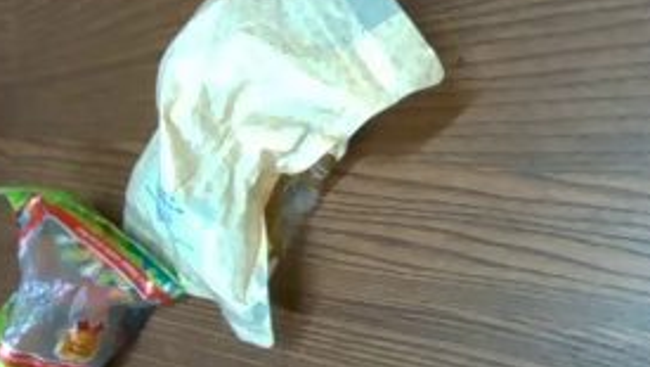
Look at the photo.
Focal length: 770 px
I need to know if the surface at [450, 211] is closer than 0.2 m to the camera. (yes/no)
No
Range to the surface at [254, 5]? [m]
0.388 m
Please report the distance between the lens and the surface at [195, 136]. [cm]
39.8 cm
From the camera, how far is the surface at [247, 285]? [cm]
39.0 cm
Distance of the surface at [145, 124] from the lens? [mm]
502 mm
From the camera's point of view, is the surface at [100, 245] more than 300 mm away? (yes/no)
Yes
